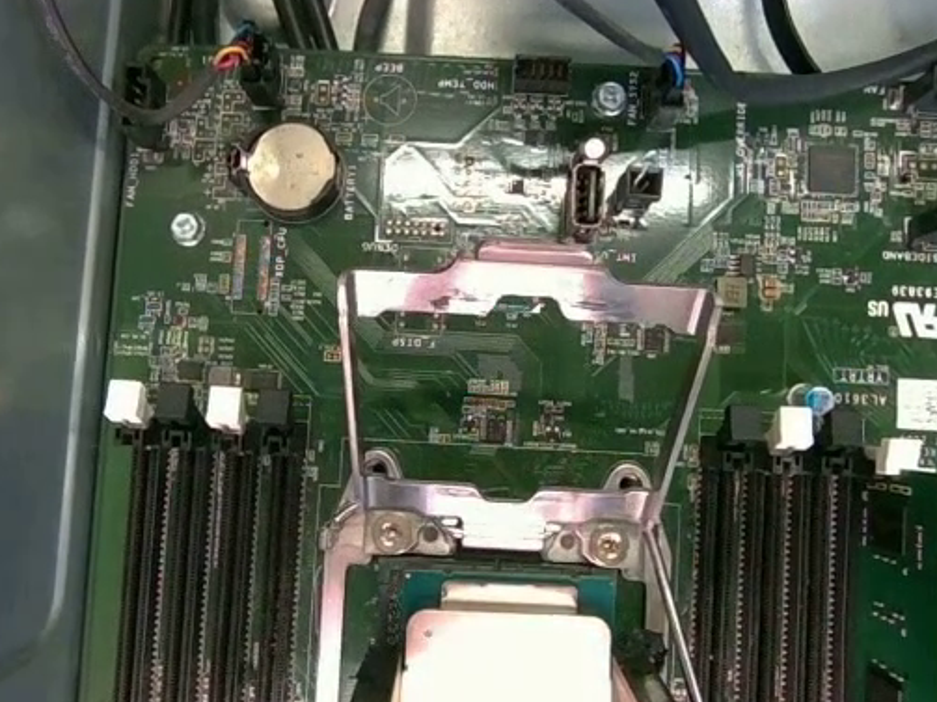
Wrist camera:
Please provide the camera-relative position of the cpu as an (x, y, z) triple in cm, using the convention x right, y down, z forward.
Answer: 0.8, 6.7, 15.0
Please provide the camera-relative position of the memory module as an (x, y, z) triple in cm, using the convention x right, y down, z forward.
Answer: 8.5, 4.5, 14.1
Give the round coin battery's coordinates in the camera frame, in cm, with axes x right, y down, z forward.
Answer: -3.7, -4.5, 16.3
